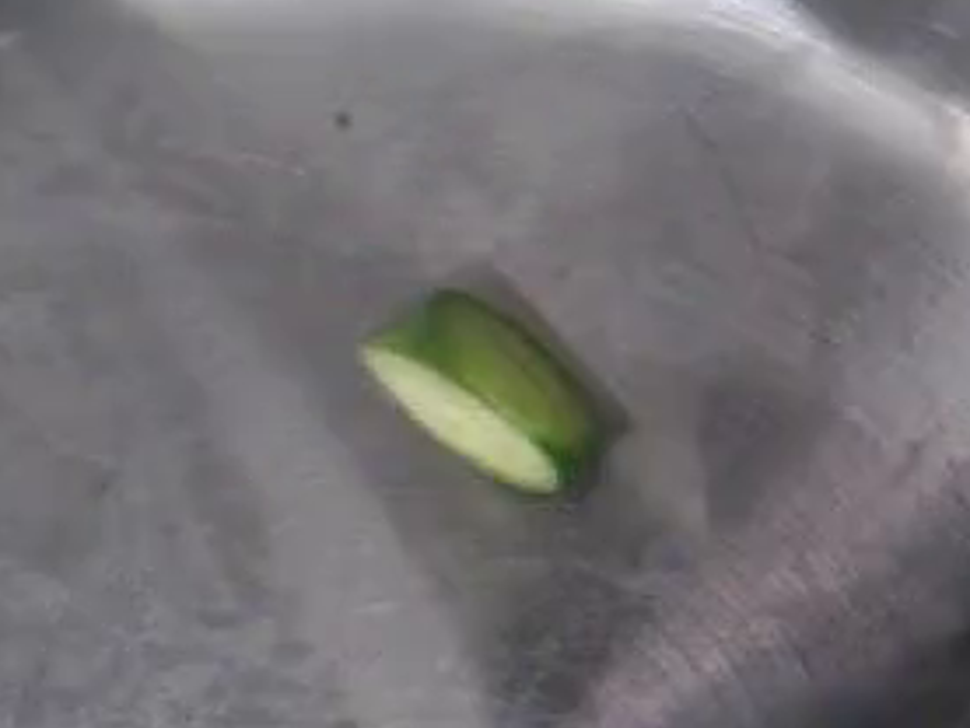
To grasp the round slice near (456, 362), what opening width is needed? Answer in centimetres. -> I'd estimate 1.6 centimeters.
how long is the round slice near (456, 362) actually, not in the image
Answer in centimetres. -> Somewhere around 2.6 centimeters.
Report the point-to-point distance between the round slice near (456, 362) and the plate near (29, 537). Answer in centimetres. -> Approximately 5.7 centimeters.
